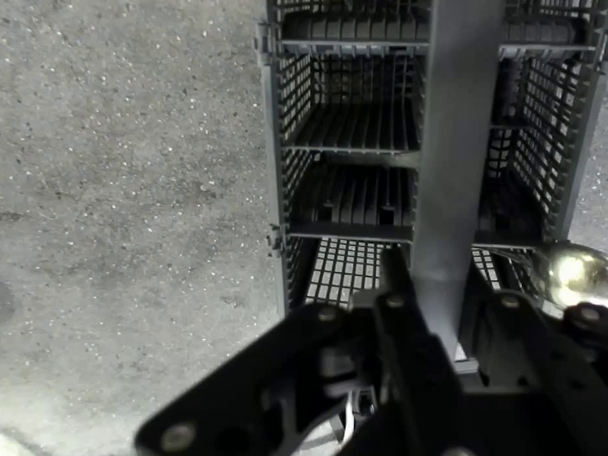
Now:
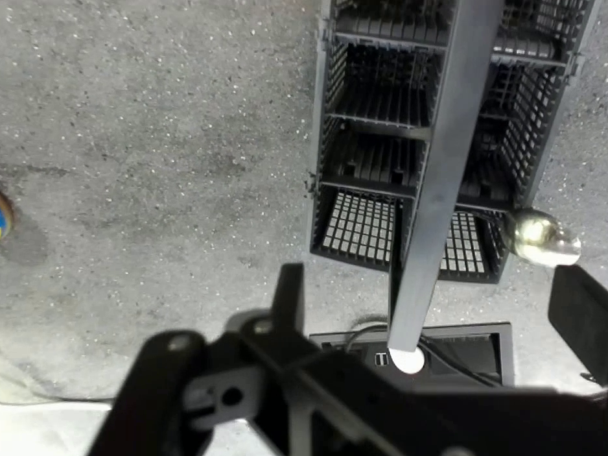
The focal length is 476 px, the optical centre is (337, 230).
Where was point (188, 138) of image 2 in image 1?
[148, 165]
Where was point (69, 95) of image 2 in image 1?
[10, 128]
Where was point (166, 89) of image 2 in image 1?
[115, 112]
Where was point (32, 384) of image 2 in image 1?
[20, 450]
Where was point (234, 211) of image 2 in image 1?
[210, 245]
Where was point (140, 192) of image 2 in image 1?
[103, 231]
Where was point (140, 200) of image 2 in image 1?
[105, 241]
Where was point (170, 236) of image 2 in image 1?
[142, 278]
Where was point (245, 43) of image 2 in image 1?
[197, 47]
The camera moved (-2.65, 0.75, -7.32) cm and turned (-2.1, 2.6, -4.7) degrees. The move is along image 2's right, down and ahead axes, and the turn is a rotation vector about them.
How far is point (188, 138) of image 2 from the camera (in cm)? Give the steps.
In image 1: (148, 165)
Lens distortion: small
Without the rotation = (148, 165) rotated by (2.1, -2.6, 4.7) degrees = (128, 129)
Parallax in x = 128 − 188 = -60 px
Pixels from centre = 128 − 337 = -209 px
Depth = (focal length × move right − pixels from centre × move ahead) ÷ parallax = (476 × (-2.65) − (-209) × (-7.32)) ÷ (-60) = (-1261.4 − 1529.88) ÷ (-60) = -2791.28 ÷ (-60) = 46.5 cm
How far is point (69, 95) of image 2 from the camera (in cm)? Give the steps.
In image 1: (10, 128)
Lens distortion: small
Without the rotation = (10, 128) rotated by (2.1, -2.6, 4.7) degrees = (-16, 77)
Parallax in x = -16 − 69 = -85 px
Pixels from centre = -16 − 337 = -353 px
Depth = (focal length × move right − pixels from centre × move ahead) ÷ parallax = (476 × (-2.65) − (-353) × (-7.32)) ÷ (-85) = (-1261.4 − 2583.96) ÷ (-85) = -3845.36 ÷ (-85) = 45.2 cm
